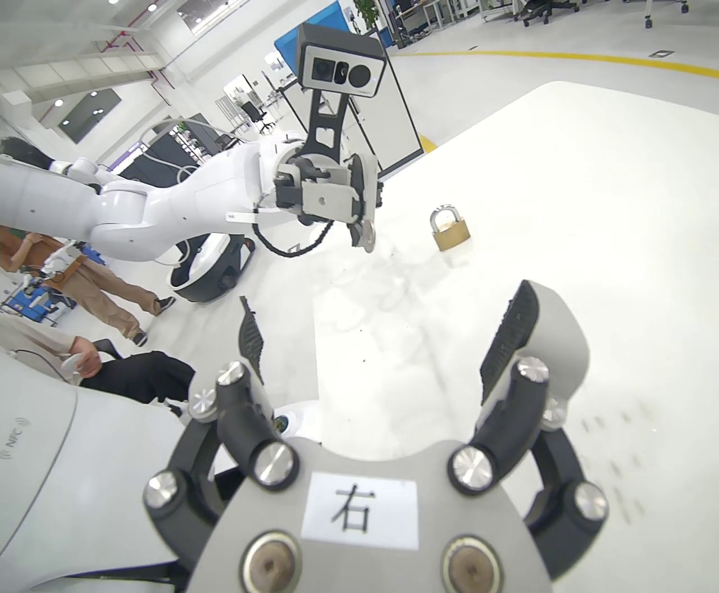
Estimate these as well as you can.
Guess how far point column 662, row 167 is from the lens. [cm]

It's 28.0 cm away.

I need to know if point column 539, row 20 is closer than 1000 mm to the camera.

No.

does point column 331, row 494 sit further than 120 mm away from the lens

No.

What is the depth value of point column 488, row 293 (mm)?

Its depth is about 296 mm.

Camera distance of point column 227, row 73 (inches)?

I'd say 201.5 in.

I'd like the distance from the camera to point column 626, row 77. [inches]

Looks like 62.3 in.

